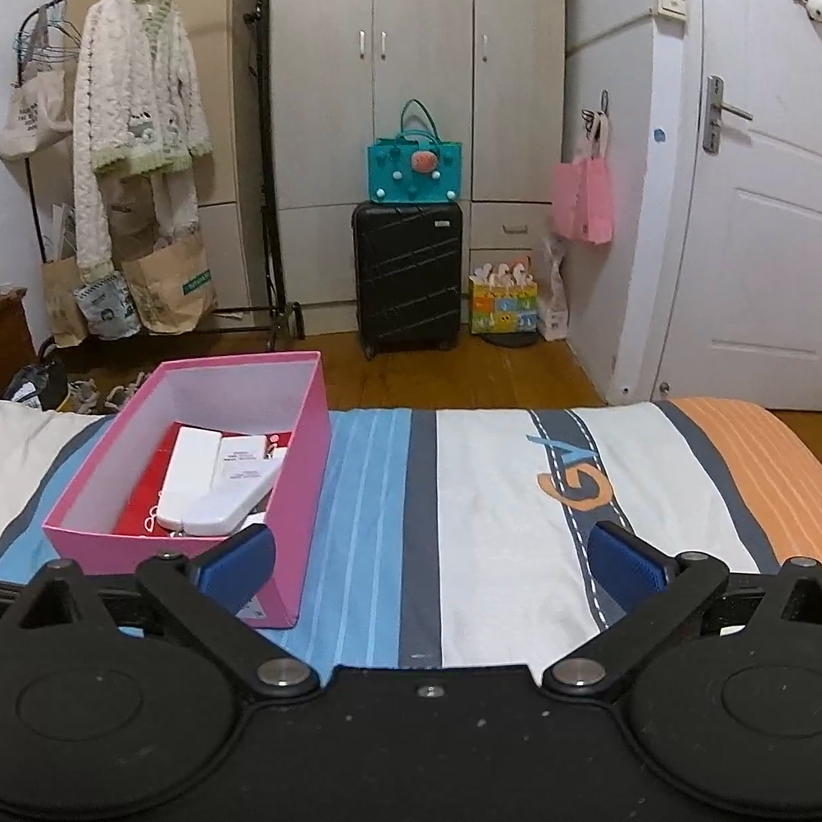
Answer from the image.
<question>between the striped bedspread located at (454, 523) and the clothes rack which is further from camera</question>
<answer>The clothes rack.</answer>
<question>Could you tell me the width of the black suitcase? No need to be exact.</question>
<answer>~14 inches.</answer>
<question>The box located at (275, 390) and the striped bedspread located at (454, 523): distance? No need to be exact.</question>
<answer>~10 inches.</answer>
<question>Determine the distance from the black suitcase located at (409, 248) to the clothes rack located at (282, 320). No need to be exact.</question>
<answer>~20 inches.</answer>
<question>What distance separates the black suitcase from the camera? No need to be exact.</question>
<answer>~61 inches.</answer>
